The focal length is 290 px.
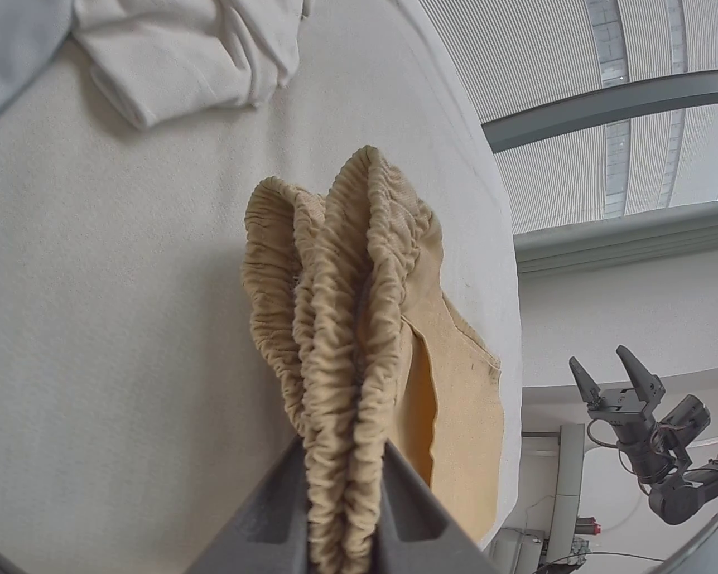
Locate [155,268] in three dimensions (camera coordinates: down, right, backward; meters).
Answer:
(-0.006, -0.071, -0.086)

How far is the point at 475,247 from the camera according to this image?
0.47 metres

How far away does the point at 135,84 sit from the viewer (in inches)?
2.71

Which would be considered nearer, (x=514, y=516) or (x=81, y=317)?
(x=81, y=317)

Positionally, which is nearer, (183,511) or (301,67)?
(183,511)

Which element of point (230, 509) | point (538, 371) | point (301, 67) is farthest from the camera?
point (538, 371)

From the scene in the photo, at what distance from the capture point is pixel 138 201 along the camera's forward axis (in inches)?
3.21

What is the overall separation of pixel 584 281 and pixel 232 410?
2214 mm

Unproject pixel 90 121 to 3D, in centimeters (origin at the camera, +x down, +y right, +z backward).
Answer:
(-5.8, -9.2, -6.5)

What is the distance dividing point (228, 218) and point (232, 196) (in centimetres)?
1.1

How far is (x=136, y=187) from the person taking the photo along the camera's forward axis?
81mm

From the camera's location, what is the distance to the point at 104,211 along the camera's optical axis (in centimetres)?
7.1

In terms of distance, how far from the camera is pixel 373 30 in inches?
10.63

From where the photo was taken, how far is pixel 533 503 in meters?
1.74

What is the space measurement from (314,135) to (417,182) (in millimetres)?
157

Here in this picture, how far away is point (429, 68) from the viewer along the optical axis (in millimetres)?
447

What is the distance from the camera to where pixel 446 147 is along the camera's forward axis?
41.7 centimetres

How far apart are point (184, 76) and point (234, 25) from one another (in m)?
0.04

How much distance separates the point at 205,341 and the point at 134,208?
0.181ft

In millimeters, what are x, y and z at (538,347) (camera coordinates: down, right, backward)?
(400, 1186, -1727)

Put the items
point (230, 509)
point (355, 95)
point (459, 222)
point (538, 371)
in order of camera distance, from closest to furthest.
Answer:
point (230, 509)
point (355, 95)
point (459, 222)
point (538, 371)

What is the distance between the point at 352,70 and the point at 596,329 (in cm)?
206.4

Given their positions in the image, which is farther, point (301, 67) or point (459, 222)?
point (459, 222)
